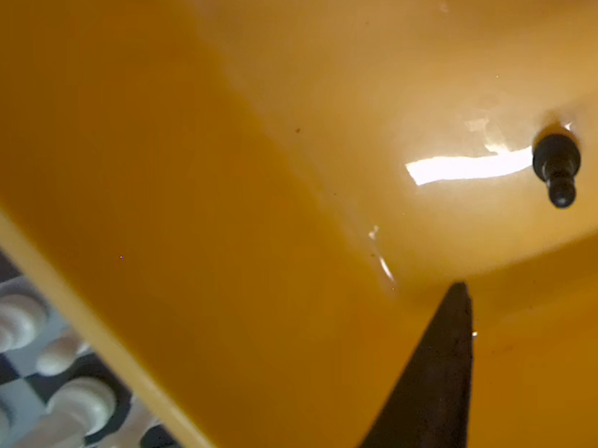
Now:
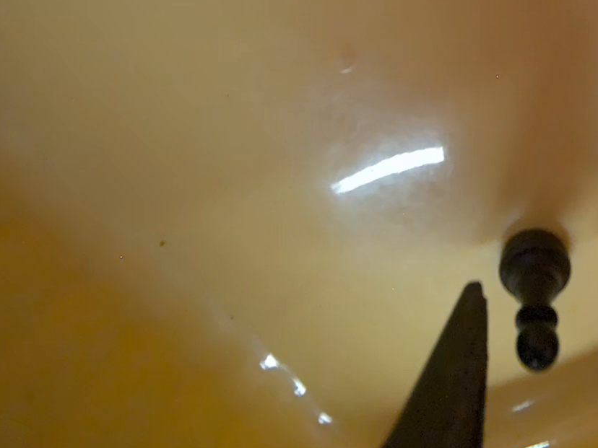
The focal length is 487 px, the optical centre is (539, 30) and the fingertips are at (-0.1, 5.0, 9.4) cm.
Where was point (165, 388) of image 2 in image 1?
[298, 228]
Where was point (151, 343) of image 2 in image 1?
[290, 197]
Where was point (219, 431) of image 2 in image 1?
[328, 267]
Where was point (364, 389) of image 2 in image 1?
[419, 262]
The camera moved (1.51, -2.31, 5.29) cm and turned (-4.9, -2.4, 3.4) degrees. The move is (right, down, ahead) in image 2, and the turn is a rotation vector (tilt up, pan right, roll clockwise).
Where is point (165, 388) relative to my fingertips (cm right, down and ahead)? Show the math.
Match in image 1: (298, 228)
Lens distortion: small
With the camera's turn undone = (298, 228) rotated by (4.9, 2.4, -3.4) degrees = (340, 190)
Shift in y = 190 − 388 = -198 px
Pixels from centre = 190 − 30 = 160 px
Depth = (focal length × move down − pixels from centre × move ahead) ÷ shift = (487 × (-2.31) − 160 × 5.29) ÷ (-198) = (-1124.97 − 846.4) ÷ (-198) = -1971.37 ÷ (-198) = 10.0 cm
Right of the camera ≈ -7.6 cm
Down from the camera ≈ 6.9 cm
Offset = (right, down, depth) − fingertips = (-7.6, 6.9, 10.0) − (-0.1, 5.0, 9.4) = (-7.5, 1.9, 0.6) cm
If I closed now, would that point be between the fingertips? no
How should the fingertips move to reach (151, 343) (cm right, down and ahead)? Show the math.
Match in image 1: (290, 197)
Lens distortion: small
With the camera's turn undone = (290, 197) rotated by (4.9, 2.4, -3.4) degrees = (330, 162)
Shift in y = 162 − 343 = -181 px
Pixels from centre = 162 − 30 = 132 px
Depth = (focal length × move down − pixels from centre × move ahead) ÷ shift = (487 × (-2.31) − 132 × 5.29) ÷ (-181) = (-1124.97 − 698.28) ÷ (-181) = -1823.25 ÷ (-181) = 10.1 cm
Right of the camera ≈ -8.0 cm
Down from the camera ≈ 6.1 cm
Offset = (right, down, depth) − fingertips = (-8.0, 6.1, 10.1) − (-0.1, 5.0, 9.4) = (-7.9, 1.1, 0.7) cm
If I closed now, would that point be between the fingertips? no
